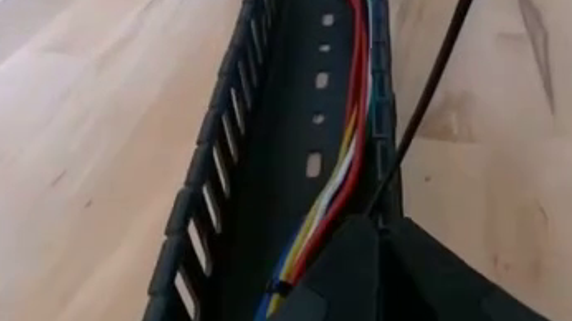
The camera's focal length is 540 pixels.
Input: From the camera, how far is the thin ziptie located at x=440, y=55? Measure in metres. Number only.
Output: 0.211
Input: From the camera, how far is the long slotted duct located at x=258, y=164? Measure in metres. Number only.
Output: 0.187
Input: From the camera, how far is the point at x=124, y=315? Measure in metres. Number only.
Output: 0.158
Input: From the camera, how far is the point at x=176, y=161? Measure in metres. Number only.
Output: 0.202
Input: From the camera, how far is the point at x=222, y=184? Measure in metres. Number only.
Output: 0.170
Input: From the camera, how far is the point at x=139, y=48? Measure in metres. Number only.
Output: 0.263
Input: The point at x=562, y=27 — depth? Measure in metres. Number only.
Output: 0.240
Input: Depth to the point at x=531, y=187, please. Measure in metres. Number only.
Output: 0.173
